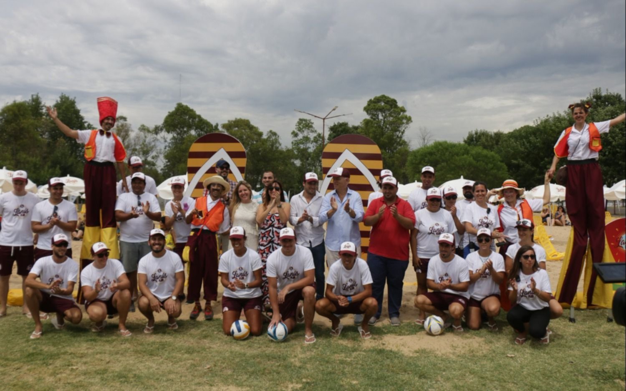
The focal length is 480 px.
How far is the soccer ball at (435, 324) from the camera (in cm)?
594.5
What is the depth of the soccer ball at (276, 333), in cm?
568.8
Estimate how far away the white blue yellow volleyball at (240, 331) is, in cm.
581.2
